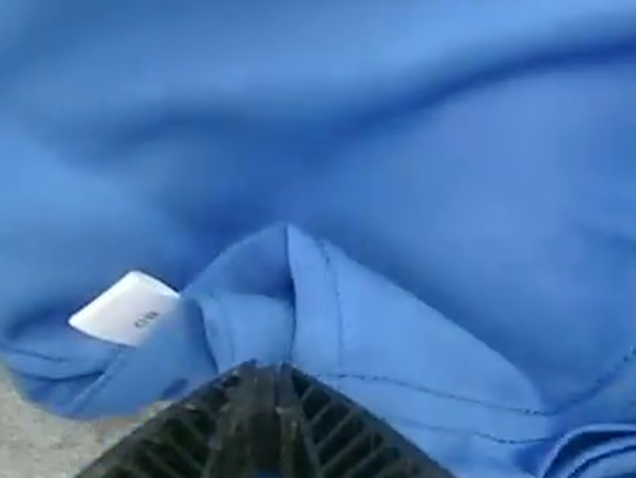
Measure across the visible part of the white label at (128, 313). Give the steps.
Real size ≈ 1.3 cm
Endpoints: (106, 291), (148, 333)
Size in the image = √((148 - 106)² + (333 - 291)²) = 59 px
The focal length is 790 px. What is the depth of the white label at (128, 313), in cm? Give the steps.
Distance from the camera = focal length · real size / size in the image = 790 · 1.3 / 59 = 17.4 cm
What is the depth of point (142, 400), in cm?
17.3
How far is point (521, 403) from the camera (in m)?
0.18
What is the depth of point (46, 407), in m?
0.18
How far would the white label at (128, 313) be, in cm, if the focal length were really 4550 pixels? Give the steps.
Distance from the camera = focal length · real size / size in the image = 4550 · 1.3 / 59 = 100.3 cm
